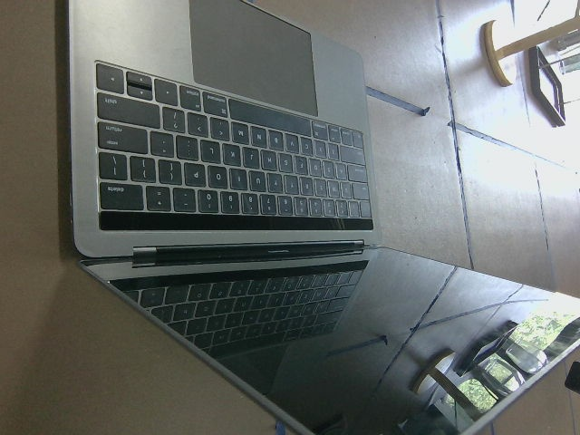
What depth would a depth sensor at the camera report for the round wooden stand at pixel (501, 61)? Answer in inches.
32.7
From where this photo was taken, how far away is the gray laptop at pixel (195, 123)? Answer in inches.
11.9
